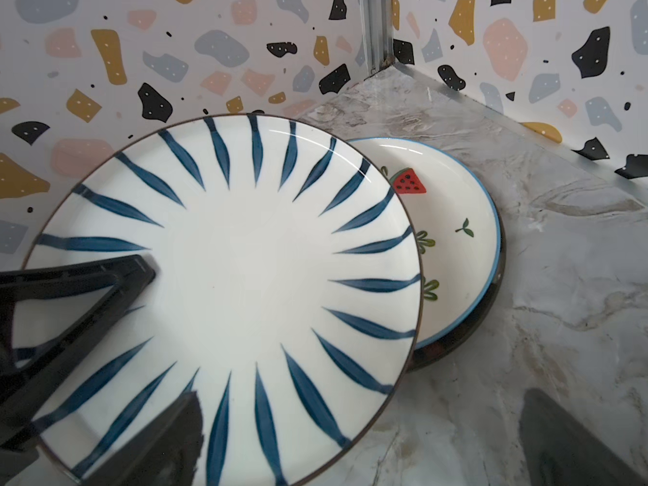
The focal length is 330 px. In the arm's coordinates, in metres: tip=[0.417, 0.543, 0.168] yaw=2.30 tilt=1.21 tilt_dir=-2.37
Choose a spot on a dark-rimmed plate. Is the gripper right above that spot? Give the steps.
Dark-rimmed plate: pixel (460, 334)
Spot straight below the gripper: (381, 474)
Offset right in the image: about 0.056 m
Offset up in the image: about 0.066 m
Image right, in the arm's axes = (cos(yaw), sin(yaw)) = (cos(2.30), sin(2.30)) = (-0.666, 0.746)
Image up, in the arm's axes = (-sin(yaw), cos(yaw)) = (-0.746, -0.666)
Move = offset right * image right + offset up * image up = 0.056 * (-0.666, 0.746) + 0.066 * (-0.746, -0.666) = (-0.087, -0.002) m
New position = tip + move = (0.417, 0.543) + (-0.087, -0.002) = (0.330, 0.541) m
Length of the move = sqrt((-0.087)^2 + (-0.002)^2) = 0.087 m
Lined up (within 0.02 m)? 0.087 >= 0.02, so no
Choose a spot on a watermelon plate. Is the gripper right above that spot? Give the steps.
Watermelon plate: pixel (453, 244)
Spot straight below the gripper: (381, 474)
Offset right in the image: about 0.065 m
Offset up in the image: about 0.135 m
Image right, in the arm's axes = (cos(yaw), sin(yaw)) = (cos(2.30), sin(2.30)) = (-0.666, 0.746)
Image up, in the arm's axes = (-sin(yaw), cos(yaw)) = (-0.746, -0.666)
Move = offset right * image right + offset up * image up = 0.065 * (-0.666, 0.746) + 0.135 * (-0.746, -0.666) = (-0.144, -0.041) m
New position = tip + move = (0.417, 0.543) + (-0.144, -0.041) = (0.273, 0.502) m
Length of the move = sqrt((-0.144)^2 + (-0.041)^2) = 0.150 m
Lined up (within 0.02 m)? 0.150 >= 0.02, so no
